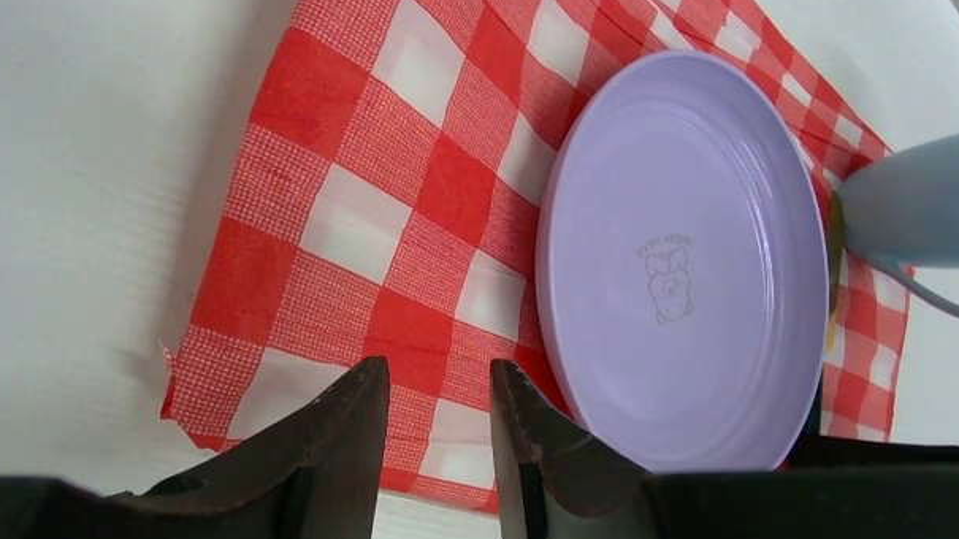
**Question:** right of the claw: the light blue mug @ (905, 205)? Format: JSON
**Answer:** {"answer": true}

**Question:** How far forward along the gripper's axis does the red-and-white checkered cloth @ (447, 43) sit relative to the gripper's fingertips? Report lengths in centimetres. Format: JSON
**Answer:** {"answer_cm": 10.8}

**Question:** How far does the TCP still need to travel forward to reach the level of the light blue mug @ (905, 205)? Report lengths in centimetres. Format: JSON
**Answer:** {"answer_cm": 19.0}

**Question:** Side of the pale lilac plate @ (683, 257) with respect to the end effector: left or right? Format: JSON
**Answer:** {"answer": "right"}

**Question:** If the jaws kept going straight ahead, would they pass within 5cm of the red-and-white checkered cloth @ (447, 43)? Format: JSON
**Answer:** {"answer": true}

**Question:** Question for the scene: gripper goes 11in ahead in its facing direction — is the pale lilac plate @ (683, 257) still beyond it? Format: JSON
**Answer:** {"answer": false}

